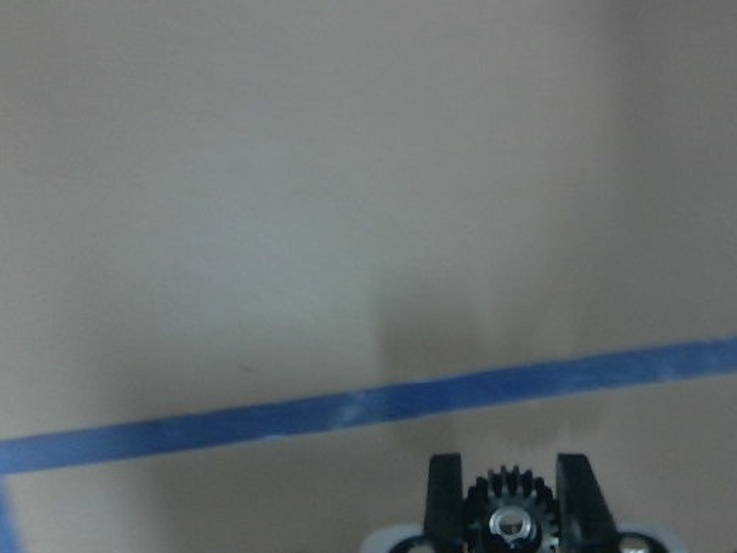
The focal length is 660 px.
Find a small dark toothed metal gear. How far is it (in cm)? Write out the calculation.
Position in the image: (512, 533)
Endpoints: (464, 521), (557, 521)
Apparent span = 557 − 464 = 93 px
Real span ≈ 1.8 cm
Depth = focal length × real span ÷ apparent span = 660 × 1.8 ÷ 93 = 12.8 cm
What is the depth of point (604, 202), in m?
0.170
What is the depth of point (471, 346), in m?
0.175
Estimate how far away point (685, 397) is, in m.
0.178
